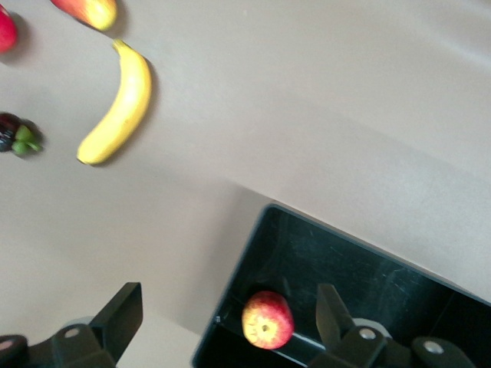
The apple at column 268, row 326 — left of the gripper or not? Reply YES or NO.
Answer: NO
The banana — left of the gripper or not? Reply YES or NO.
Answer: YES
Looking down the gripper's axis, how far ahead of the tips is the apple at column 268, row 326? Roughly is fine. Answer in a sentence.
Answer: Looking down the gripper's axis, the fingertips are behind the apple at column 268, row 326 by 0.22m.
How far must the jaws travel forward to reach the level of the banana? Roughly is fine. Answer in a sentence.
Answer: Counting only the direction the gripper points, the banana is ahead of the jaw tips by 0.27m.
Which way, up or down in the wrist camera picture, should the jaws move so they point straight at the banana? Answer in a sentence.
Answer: To be aimed dead at the banana, I should move in my camera view up.
